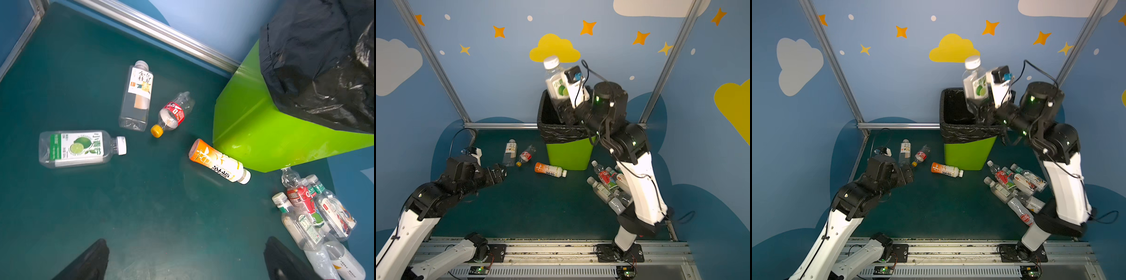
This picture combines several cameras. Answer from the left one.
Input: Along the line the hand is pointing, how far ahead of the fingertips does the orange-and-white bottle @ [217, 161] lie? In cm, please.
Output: 30 cm
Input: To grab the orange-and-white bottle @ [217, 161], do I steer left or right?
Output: right
